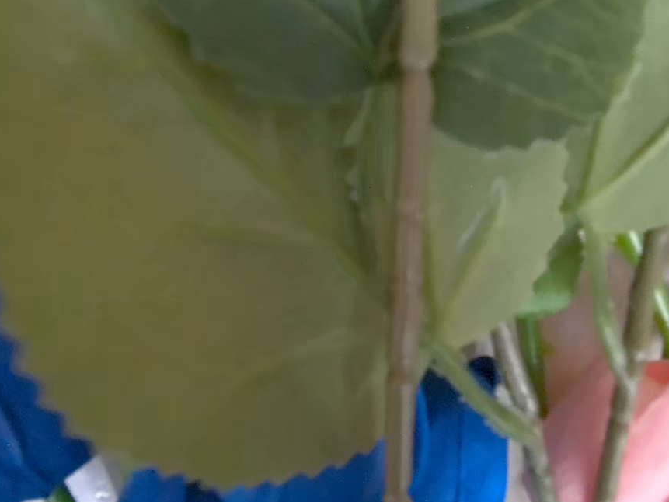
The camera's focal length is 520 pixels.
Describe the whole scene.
Large green leaves with jagged edges fill much of the view, with a brownish stem running down in front of them. More stems are on the right, near something soft pink. Bright blue material shows along the bottom, and the picture is rather blurry.
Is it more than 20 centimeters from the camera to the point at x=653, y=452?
No
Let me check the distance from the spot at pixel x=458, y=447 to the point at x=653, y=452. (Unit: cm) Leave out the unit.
4.3
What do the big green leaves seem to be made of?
Fabric or thin plastic, perhaps artificial
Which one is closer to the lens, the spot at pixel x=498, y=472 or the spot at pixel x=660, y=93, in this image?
spot at pixel x=660, y=93
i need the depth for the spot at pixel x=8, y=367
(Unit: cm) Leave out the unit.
8.4
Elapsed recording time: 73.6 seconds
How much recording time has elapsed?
The elapsed recording time is 73.6 seconds.
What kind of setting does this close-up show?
It is a close view among leafy stems, with blue and pink things behind them, and no supporting surface can be made out clearly.
